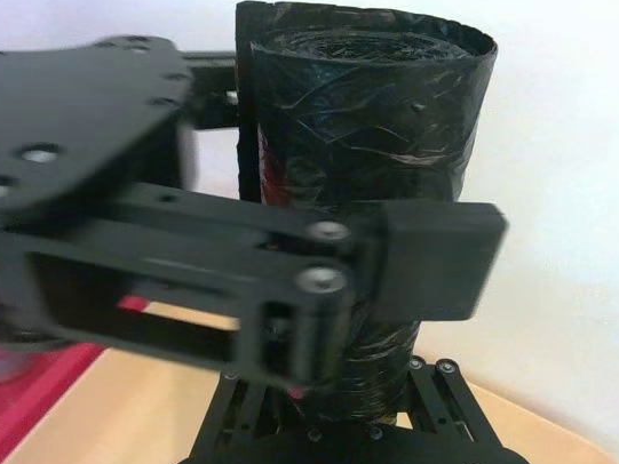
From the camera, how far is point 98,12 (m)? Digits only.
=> 0.271
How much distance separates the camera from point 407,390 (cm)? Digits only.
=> 14.1
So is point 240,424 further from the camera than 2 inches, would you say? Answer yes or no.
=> Yes
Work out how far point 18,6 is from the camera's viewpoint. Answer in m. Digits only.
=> 0.290
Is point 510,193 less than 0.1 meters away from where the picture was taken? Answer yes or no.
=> No
